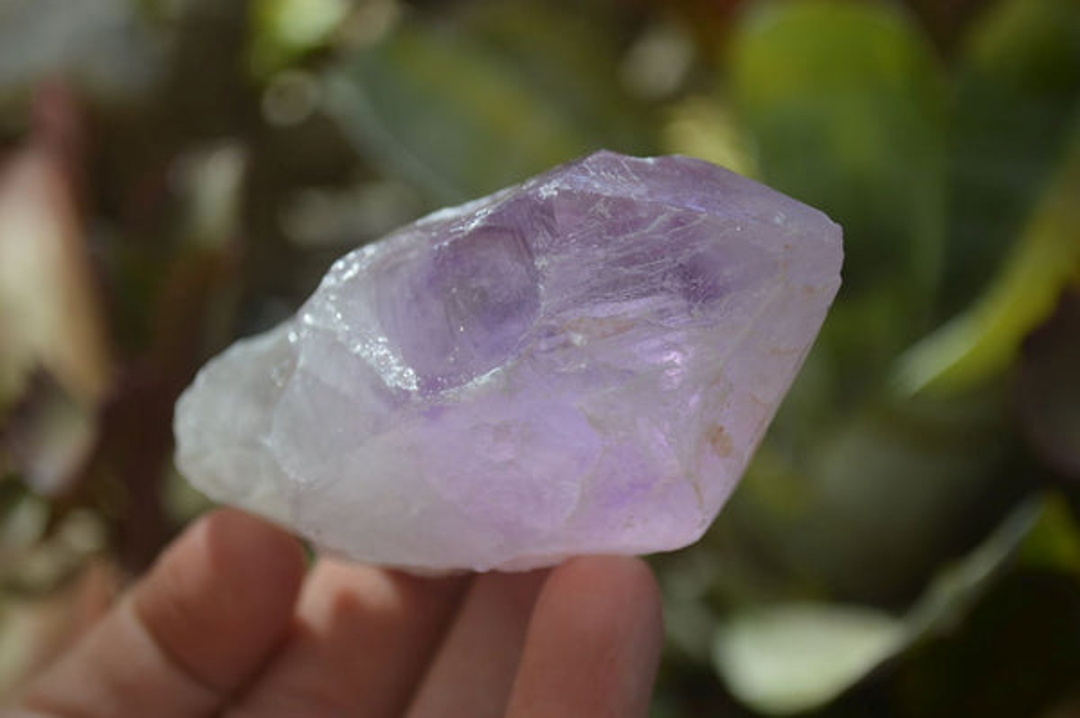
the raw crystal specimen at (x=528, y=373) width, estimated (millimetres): 41
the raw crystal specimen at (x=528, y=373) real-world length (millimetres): 76
